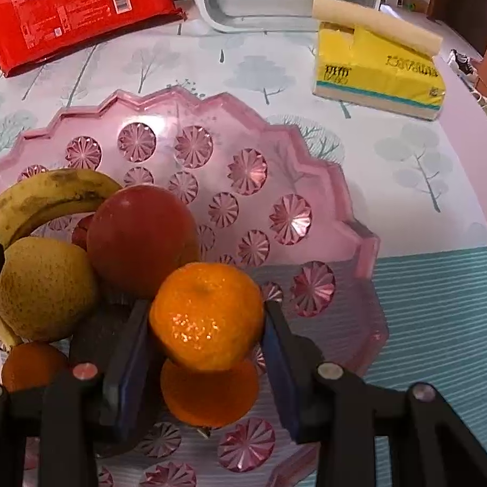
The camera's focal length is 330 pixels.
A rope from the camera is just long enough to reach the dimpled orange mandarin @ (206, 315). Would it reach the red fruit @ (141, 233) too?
no
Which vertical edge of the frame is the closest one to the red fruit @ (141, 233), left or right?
left
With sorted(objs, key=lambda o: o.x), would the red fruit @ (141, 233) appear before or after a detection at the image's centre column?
before
